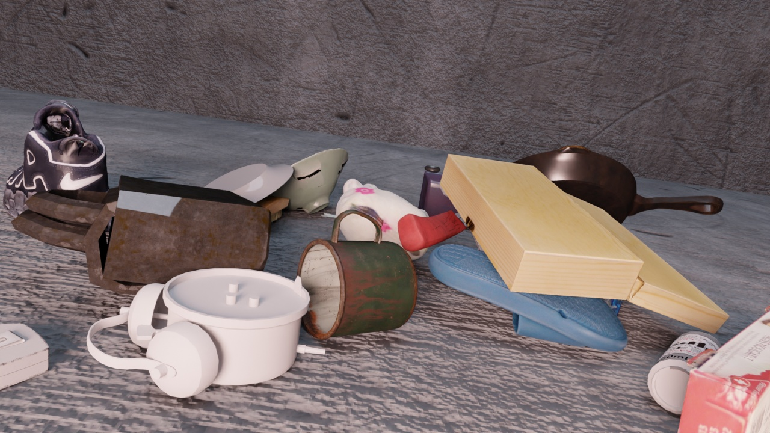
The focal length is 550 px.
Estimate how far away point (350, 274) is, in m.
0.449
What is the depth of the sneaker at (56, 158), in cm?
69.2
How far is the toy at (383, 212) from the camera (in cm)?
75.4
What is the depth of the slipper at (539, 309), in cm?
55.4
